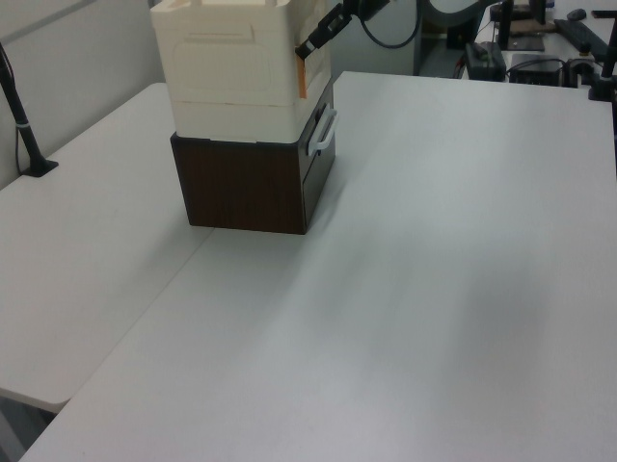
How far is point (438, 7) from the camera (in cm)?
81.1
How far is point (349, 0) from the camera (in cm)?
94.0
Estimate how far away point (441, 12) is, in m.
0.815
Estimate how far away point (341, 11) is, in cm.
95.1
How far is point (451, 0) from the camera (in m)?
0.799
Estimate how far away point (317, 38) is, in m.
0.991
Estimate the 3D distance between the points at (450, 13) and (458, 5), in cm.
1.5
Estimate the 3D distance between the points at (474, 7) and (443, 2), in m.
0.043
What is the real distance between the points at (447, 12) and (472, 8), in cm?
3.4
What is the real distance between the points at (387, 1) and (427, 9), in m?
0.159
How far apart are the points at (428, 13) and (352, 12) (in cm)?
15.9
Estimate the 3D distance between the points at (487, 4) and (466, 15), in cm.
3.1
